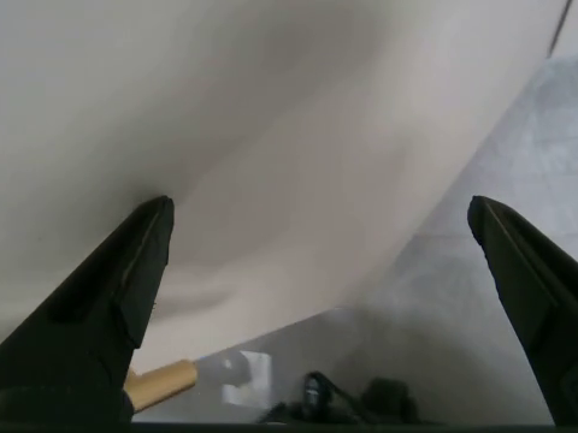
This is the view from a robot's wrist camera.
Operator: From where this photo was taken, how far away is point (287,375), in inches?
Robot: around 29.8 inches
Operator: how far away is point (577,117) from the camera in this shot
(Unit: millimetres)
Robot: around 572 millimetres
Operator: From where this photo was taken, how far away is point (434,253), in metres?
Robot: around 0.653 metres
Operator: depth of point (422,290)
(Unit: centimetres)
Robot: around 65.6 centimetres
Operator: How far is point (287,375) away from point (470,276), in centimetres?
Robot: around 38.7 centimetres
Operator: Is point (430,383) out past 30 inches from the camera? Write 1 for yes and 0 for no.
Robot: 0
